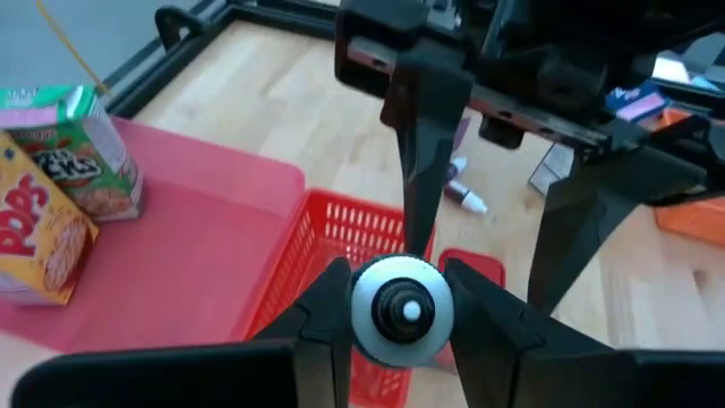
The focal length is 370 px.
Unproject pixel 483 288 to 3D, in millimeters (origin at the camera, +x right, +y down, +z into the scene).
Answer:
(27, 19, 84)

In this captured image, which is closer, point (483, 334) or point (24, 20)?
point (483, 334)

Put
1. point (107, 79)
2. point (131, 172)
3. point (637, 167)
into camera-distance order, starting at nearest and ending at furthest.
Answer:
point (637, 167) < point (131, 172) < point (107, 79)

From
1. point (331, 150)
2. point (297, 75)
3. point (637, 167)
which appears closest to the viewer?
point (637, 167)

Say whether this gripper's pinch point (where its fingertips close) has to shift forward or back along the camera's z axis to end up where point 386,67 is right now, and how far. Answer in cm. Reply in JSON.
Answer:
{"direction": "forward", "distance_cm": 4.6}

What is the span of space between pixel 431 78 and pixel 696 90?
615mm

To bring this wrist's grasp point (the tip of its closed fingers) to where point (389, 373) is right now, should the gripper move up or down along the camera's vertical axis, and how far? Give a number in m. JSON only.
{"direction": "down", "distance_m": 0.106}

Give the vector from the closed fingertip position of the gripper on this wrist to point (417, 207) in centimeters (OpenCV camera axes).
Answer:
(1.0, -1.9, 3.3)

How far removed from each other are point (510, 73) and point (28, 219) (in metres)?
0.324

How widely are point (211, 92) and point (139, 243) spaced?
0.223 m

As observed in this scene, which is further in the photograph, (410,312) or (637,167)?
(637,167)

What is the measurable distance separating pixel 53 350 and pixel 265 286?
6.93 inches

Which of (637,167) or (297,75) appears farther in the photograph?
(297,75)

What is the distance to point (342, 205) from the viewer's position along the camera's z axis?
0.313 meters

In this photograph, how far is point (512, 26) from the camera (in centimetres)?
14.0

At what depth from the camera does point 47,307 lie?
294mm

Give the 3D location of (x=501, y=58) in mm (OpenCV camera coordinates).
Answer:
(54, -59, 144)

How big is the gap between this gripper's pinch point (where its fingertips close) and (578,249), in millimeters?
81

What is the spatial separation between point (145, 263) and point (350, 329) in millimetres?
319

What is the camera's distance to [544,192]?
1.337ft

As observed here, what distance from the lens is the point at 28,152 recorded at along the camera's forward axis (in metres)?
0.262

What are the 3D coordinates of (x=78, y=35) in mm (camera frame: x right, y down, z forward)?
(-1488, -892, 1885)

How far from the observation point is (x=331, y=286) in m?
0.086

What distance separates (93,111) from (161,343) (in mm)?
182

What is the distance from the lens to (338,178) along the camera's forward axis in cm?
40.0

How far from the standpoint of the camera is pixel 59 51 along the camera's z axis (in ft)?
6.048

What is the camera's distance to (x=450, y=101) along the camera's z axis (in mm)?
137
